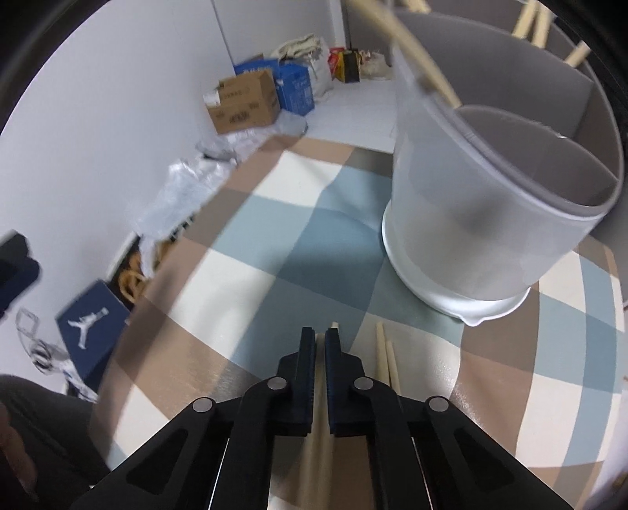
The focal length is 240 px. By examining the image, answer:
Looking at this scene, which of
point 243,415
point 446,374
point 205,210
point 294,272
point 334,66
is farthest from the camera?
point 334,66

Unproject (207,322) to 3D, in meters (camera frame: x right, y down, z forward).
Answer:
(-0.073, 0.032, 0.143)

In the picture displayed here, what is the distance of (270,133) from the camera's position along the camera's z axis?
822 millimetres

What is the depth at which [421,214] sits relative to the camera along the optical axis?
93mm

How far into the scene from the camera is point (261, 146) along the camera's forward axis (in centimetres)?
23.7

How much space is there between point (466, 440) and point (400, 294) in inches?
3.77

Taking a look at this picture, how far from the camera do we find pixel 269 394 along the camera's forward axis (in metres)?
0.07

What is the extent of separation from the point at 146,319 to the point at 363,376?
0.16 metres

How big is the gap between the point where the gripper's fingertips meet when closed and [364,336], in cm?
2.3

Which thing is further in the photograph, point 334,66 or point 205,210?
point 334,66

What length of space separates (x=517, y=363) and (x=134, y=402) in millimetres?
258

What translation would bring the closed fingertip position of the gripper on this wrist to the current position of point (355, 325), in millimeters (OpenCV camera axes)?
(19, -7, 3)

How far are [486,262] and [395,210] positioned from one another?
56mm

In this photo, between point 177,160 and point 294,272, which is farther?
point 177,160

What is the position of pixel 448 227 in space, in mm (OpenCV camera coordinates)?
(49, -17, 83)

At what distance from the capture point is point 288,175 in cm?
20.1

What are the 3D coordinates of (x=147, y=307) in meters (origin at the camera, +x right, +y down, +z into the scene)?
(-0.136, 0.027, 0.153)

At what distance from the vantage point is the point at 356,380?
7.9 cm

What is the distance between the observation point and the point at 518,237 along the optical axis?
0.206ft

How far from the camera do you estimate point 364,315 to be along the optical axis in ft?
0.44

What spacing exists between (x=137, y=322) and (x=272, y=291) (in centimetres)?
11.8

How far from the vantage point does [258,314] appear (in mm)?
142

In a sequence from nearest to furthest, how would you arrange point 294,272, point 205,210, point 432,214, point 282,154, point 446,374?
point 432,214
point 446,374
point 294,272
point 205,210
point 282,154

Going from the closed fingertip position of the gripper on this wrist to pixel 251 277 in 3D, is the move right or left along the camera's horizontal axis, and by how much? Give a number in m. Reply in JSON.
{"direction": "left", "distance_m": 0.046}

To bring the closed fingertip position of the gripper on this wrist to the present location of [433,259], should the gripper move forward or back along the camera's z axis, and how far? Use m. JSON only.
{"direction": "back", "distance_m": 0.026}

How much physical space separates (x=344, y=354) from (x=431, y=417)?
48 millimetres
